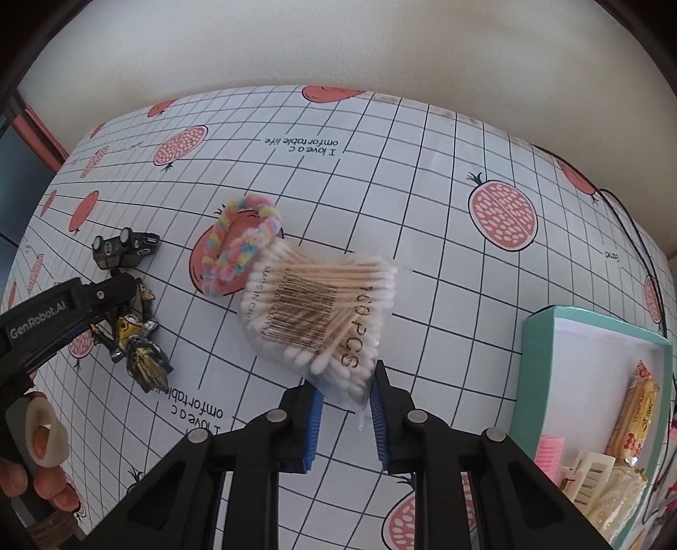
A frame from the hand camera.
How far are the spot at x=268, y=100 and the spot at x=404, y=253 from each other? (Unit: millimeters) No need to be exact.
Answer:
234
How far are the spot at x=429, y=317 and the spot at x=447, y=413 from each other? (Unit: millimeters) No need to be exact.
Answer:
57
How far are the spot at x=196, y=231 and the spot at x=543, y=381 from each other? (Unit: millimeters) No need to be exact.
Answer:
245
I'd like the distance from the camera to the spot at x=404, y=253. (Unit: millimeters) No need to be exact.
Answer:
155
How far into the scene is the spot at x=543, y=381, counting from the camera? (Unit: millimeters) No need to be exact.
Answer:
103
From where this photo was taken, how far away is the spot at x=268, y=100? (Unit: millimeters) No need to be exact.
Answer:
217
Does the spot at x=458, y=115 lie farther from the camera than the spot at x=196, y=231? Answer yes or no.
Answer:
yes
